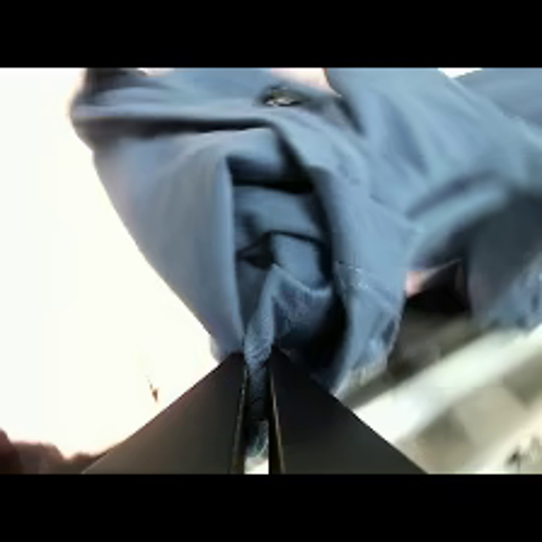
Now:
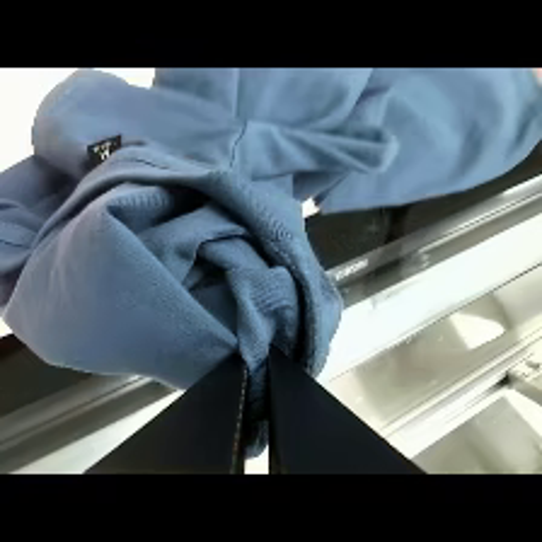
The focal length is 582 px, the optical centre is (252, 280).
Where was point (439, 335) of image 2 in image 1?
[452, 431]
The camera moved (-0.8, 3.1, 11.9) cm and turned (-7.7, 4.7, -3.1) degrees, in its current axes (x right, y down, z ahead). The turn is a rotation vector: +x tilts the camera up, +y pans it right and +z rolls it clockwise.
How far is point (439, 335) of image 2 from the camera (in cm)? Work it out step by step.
Match in image 1: (452, 431)
Lens distortion: small
With the camera's turn undone = (452, 431) rotated by (7.7, -4.7, 3.1) degrees = (390, 356)
Disparity in x = 390 - 439 = -49 px
Pixels from centre = 390 - 252 = 138 px
Depth = (focal length * move right - pixels from centre * move ahead) / disparity = (582 * (-0.8) - 138 * 11.9) / (-49) = (-465.6 - 1642.2) / (-49) = -2107.8 / (-49) = 43.0 cm
